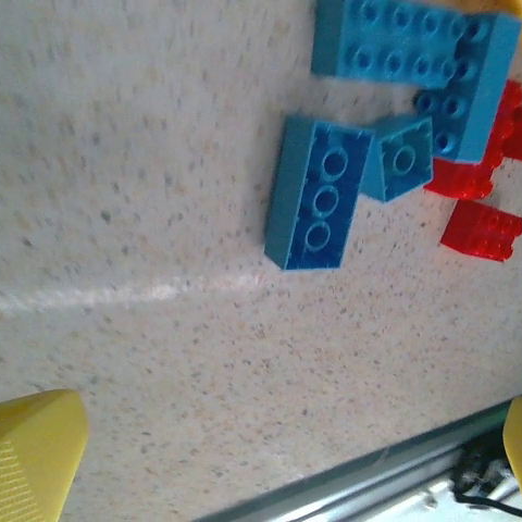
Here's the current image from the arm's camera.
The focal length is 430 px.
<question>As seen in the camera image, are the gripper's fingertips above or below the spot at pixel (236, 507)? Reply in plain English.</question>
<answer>The gripper's fingertips appear above the spot at pixel (236, 507) in the camera image.</answer>
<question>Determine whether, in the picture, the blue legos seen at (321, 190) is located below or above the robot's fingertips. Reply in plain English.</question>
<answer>The blue legos seen at (321, 190) appears above the robot's fingertips in the picture.</answer>
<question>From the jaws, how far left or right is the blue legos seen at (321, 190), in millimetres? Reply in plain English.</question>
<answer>Lining my fingers up with the blue legos seen at (321, 190) takes a sideways move of 11 millimetres right.</answer>
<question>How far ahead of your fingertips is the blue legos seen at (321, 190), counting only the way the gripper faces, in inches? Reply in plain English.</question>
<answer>Looking down the gripper's axis, the fingertips are behind the blue legos seen at (321, 190) by 4.1 inches.</answer>
